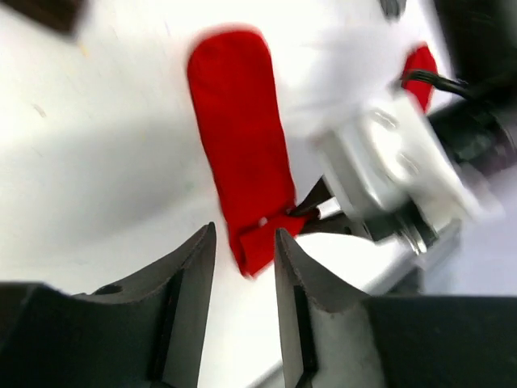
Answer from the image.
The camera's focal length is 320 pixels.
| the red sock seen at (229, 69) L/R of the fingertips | Left |
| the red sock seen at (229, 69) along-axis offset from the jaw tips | 0.149 meters |
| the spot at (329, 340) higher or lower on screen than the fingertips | Lower |
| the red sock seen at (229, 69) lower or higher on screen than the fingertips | Higher |
